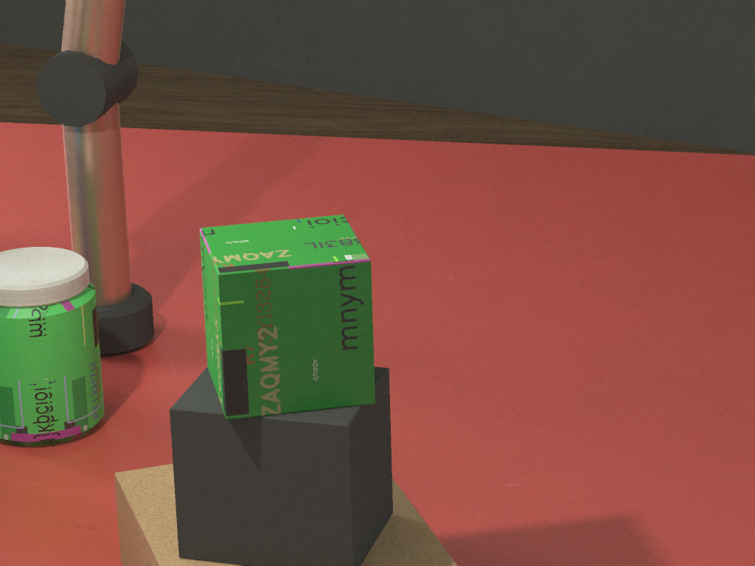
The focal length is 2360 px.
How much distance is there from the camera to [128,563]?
134.8cm

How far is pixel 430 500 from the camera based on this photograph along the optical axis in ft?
4.726

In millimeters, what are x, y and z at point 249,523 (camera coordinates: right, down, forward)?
(-67, 126, 1232)

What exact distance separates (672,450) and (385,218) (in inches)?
19.31

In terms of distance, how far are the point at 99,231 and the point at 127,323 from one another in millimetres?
69

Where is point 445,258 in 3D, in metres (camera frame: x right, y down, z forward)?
(0.053, -0.019, 1.834)

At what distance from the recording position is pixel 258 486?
4.011 ft

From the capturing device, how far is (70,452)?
152.0cm

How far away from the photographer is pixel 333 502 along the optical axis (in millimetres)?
1213

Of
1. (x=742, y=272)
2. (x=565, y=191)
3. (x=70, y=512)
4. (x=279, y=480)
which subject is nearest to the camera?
(x=279, y=480)

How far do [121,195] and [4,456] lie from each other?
0.739ft

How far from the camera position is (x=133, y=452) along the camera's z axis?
1518mm

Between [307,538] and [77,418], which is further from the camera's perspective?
[77,418]

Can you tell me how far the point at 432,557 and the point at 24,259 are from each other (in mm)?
419

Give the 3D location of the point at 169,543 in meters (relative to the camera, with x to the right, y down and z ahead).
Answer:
(-0.112, 0.140, 1.269)

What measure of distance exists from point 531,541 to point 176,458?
258 mm

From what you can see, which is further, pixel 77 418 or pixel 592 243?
pixel 592 243

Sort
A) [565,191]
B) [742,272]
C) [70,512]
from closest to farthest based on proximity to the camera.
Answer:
[70,512]
[742,272]
[565,191]

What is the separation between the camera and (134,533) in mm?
1313

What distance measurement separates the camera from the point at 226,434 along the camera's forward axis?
1.217 metres

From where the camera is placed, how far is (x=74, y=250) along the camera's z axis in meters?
1.661

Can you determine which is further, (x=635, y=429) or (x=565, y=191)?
(x=565, y=191)

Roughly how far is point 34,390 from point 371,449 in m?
0.345
